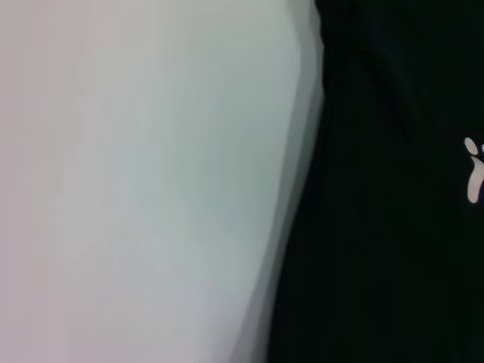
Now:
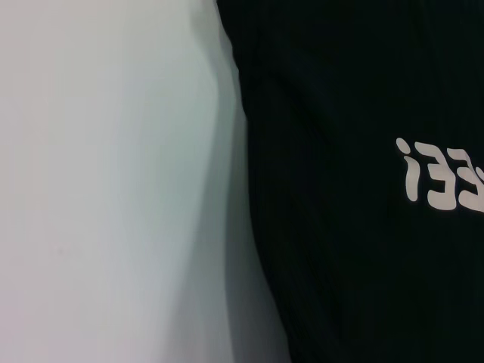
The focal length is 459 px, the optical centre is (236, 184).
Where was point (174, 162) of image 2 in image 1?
[250, 127]
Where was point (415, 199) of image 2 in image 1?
[475, 200]
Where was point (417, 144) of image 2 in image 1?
[483, 146]
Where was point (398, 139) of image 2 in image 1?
[466, 139]
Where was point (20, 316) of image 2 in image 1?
[100, 248]
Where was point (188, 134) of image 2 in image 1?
[266, 102]
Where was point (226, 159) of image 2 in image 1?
[298, 133]
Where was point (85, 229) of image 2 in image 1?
[164, 178]
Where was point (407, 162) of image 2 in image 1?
[474, 162]
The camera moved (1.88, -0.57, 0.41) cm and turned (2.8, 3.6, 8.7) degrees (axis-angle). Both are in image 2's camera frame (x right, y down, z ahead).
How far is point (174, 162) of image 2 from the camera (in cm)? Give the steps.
Match in image 1: (250, 127)
Lens distortion: small
Corrected for the turn = (250, 127) rotated by (-2.8, -3.6, -8.7) degrees = (214, 150)
Shift in x = 214 - 174 = 40 px
Pixels from centre = 214 - 236 = -22 px
Depth = (focal length * move right - pixels from centre * move ahead) / shift = (459 * 1.88 - (-22) * 0.41) / 40 = (862.92 - (-9.02)) / 40 = 871.94 / 40 = 21.8 cm
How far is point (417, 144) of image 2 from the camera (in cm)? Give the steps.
Match in image 1: (483, 146)
Lens distortion: small
Corrected for the turn = (483, 146) rotated by (-2.8, -3.6, -8.7) degrees = (440, 136)
Shift in x = 440 - 417 = 23 px
Pixels from centre = 440 - 236 = 204 px
Depth = (focal length * move right - pixels from centre * move ahead) / shift = (459 * 1.88 - 204 * 0.41) / 23 = (862.92 - 83.64) / 23 = 779.28 / 23 = 33.9 cm
